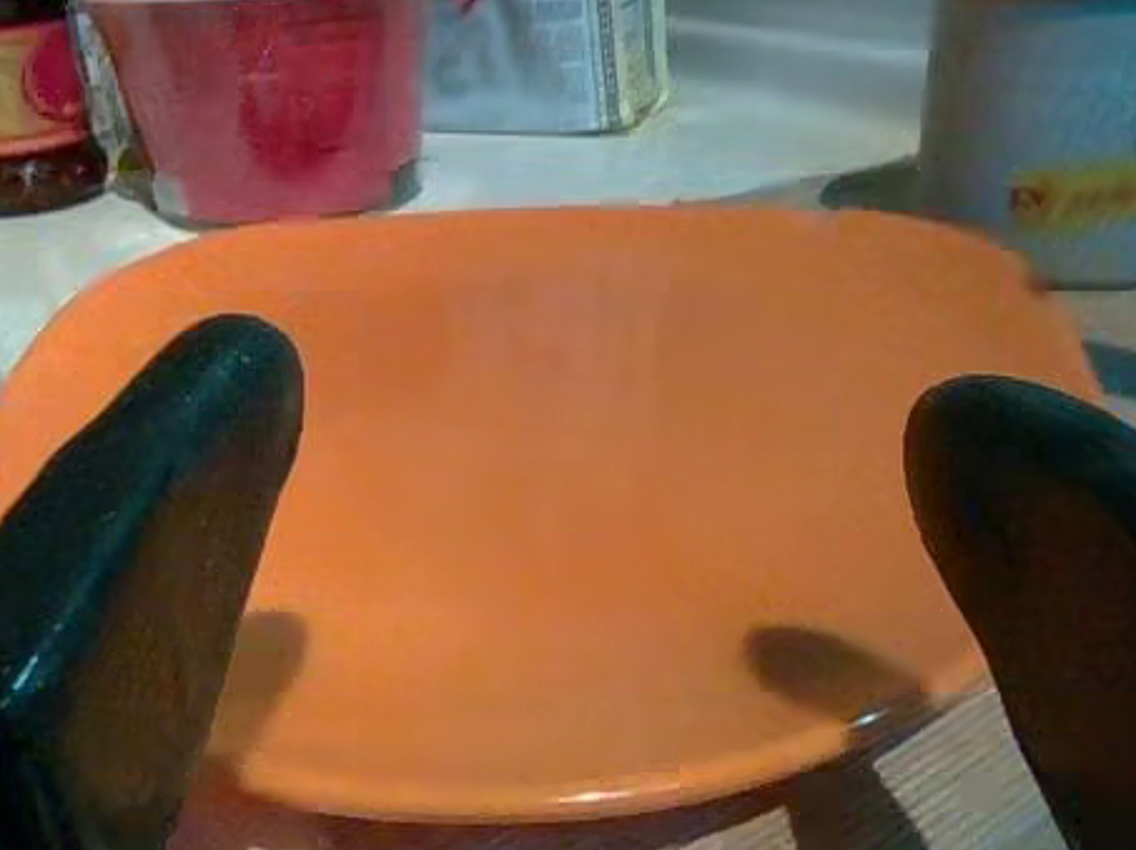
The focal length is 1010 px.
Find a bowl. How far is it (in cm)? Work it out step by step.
Pixel: (272, 91)
Edge pixels: (129, 106), (419, 86)
Size in pixels = √((419 − 129)² + (106 − 86)²) = 291 px
Actual size ≈ 10.3 cm
Distance = focal length × actual size ÷ size in pixels = 1010 × 10.3 ÷ 291 = 35.7 cm
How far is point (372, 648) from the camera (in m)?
0.144
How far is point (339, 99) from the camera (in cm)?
35.3
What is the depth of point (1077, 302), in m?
0.276
